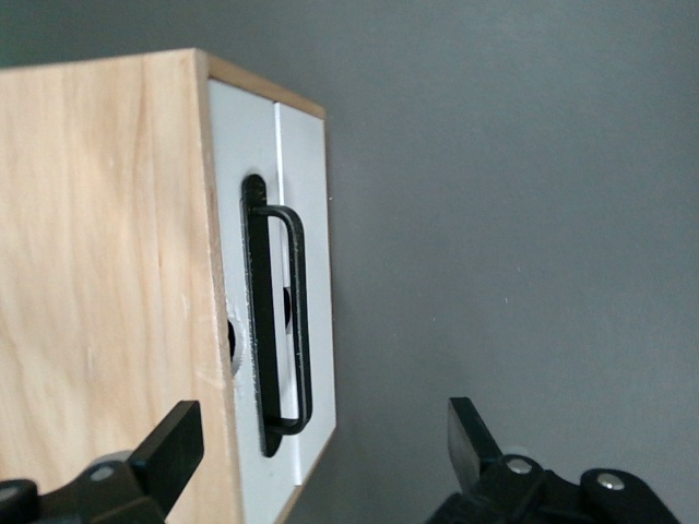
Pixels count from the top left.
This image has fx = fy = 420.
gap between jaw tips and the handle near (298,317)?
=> Approx. 126 mm.
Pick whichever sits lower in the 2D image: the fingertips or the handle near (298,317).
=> The fingertips.
